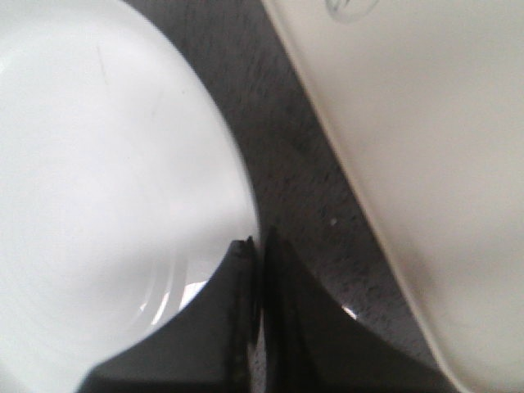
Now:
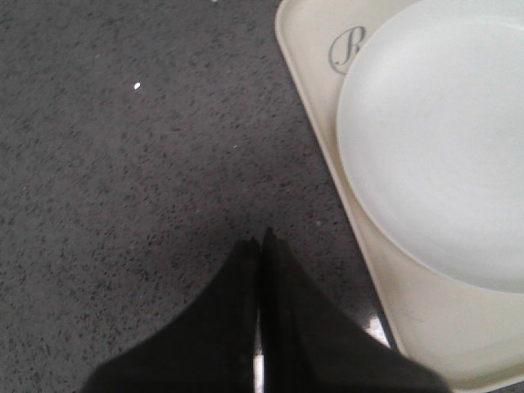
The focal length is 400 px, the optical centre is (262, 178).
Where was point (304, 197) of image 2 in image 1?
[310, 190]
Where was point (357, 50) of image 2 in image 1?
out of view
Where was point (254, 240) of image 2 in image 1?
on the gripper
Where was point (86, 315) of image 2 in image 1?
hidden
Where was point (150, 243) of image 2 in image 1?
hidden
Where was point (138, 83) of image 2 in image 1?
hidden
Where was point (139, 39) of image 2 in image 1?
hidden
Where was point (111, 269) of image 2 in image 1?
hidden
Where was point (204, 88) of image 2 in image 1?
hidden
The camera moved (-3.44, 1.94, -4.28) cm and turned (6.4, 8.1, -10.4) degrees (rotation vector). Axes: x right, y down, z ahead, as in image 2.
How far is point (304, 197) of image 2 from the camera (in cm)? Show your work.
Match in image 1: (310, 190)
Lens distortion: small
Without the rotation = (310, 190) rotated by (-6.4, -8.1, 10.4) degrees = (247, 238)
Shift in x = 247 - 304 = -57 px
Pixels from centre = 247 - 262 = -15 px
Depth = (focal length × move right - pixels from centre × move ahead) / shift = (400 × (-3.44) - (-15) × (-4.28)) / (-57) = (-1376 - 64.2) / (-57) = -1440.2 / (-57) = 25.3 cm
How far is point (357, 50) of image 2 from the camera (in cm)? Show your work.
Match in image 1: out of view, so can't triangulate
Depth by eye ≈ 27.0 cm
